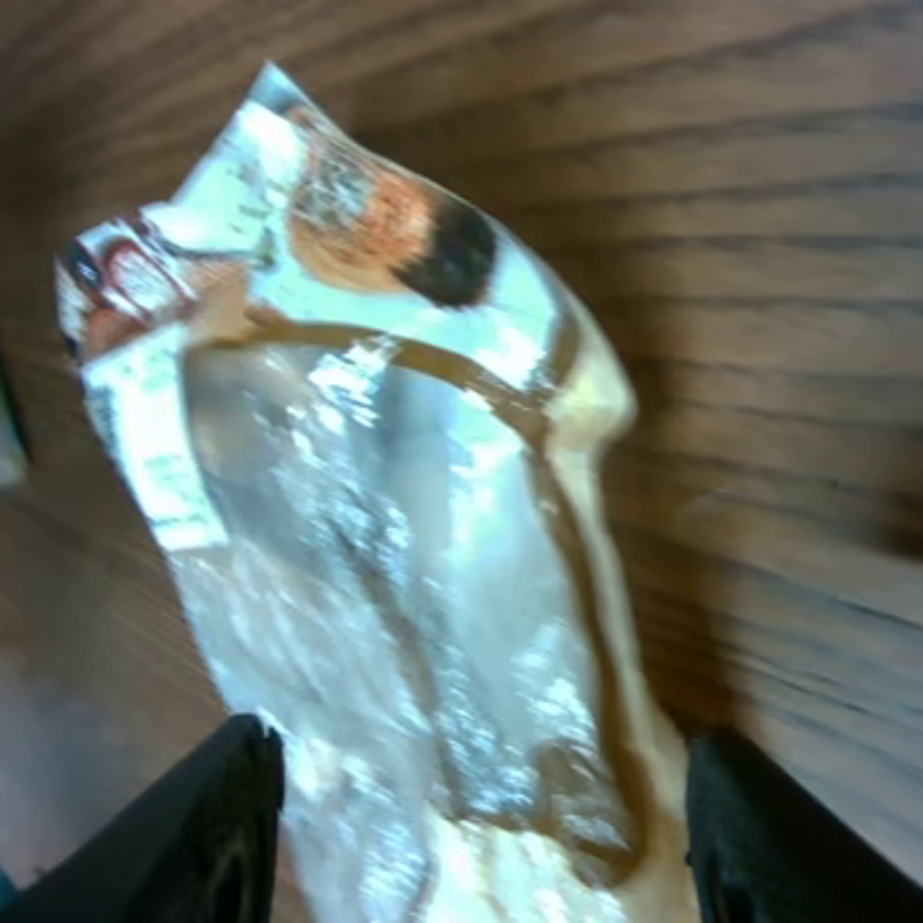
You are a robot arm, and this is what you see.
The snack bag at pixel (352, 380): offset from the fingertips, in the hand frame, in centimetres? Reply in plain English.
Shift 2.3 centimeters left, 3.0 centimeters up and 4.6 centimeters forward.
